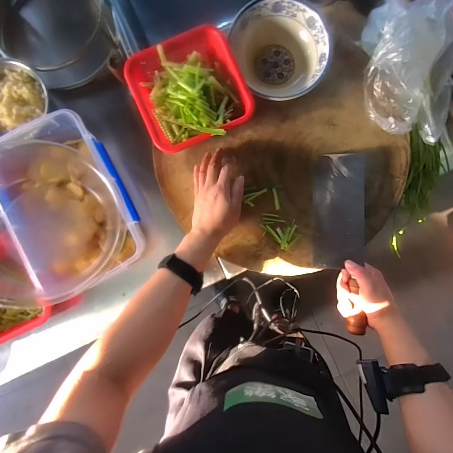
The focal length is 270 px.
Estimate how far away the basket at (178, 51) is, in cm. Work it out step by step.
Edge pixels: (138, 110), (238, 67)
Physical size ≈ 18.5 cm
Apparent size = √((238 - 138)² + (110 - 67)²) = 109 px
Distance from the camera = focal length × physical size / apparent size = 270 × 18.5 / 109 = 45.8 cm
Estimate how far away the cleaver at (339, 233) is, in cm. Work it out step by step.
Edge pixels: (350, 152), (352, 334)
Physical size ≈ 32.4 cm
Apparent size = √((352 - 350)² + (334 - 152)²) = 182 px
Distance from the camera = focal length × physical size / apparent size = 270 × 32.4 / 182 = 48.1 cm
